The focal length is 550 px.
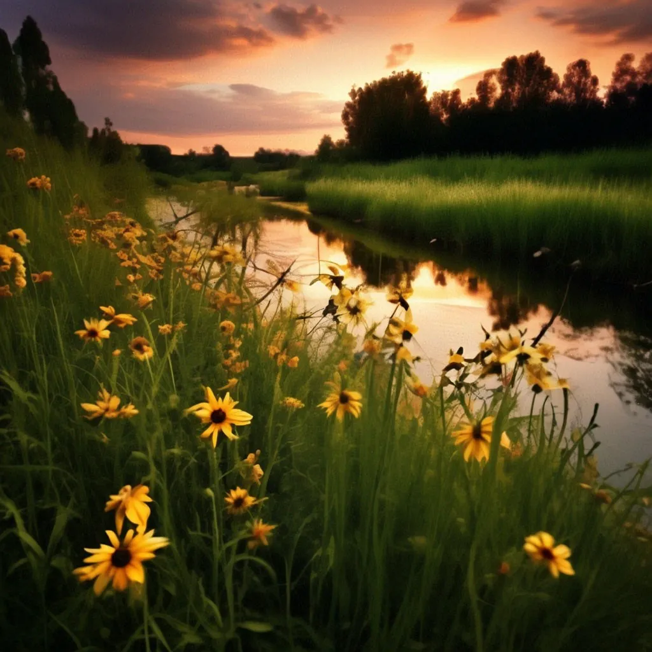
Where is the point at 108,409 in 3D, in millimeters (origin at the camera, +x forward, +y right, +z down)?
(831, -328, 126)

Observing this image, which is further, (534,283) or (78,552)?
(534,283)

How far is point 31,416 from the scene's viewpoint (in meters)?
1.15

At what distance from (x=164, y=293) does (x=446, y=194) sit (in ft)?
22.2

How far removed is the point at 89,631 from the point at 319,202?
1169cm

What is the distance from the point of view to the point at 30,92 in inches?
209

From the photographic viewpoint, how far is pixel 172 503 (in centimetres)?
102

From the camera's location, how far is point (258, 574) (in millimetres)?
1030

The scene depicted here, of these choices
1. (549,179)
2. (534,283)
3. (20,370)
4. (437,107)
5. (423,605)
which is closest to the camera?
(423,605)

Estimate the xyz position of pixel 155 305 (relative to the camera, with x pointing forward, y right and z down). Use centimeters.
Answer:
(188, -58, -7)

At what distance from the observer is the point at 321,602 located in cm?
100

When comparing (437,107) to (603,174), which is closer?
(603,174)

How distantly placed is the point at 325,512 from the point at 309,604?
0.25 m

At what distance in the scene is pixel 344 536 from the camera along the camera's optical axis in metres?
1.00

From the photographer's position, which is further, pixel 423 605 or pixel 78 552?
pixel 78 552

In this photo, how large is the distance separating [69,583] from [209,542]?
0.77 feet

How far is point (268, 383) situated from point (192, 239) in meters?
4.12

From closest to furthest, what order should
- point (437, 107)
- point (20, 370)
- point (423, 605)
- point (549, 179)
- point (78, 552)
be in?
point (423, 605)
point (78, 552)
point (20, 370)
point (549, 179)
point (437, 107)

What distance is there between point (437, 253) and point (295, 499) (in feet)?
19.4

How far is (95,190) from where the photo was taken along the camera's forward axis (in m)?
3.26

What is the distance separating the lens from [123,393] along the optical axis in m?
1.20

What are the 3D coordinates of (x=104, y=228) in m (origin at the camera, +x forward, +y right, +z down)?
(2.15, -0.87, -0.38)

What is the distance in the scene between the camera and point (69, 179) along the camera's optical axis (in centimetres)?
308
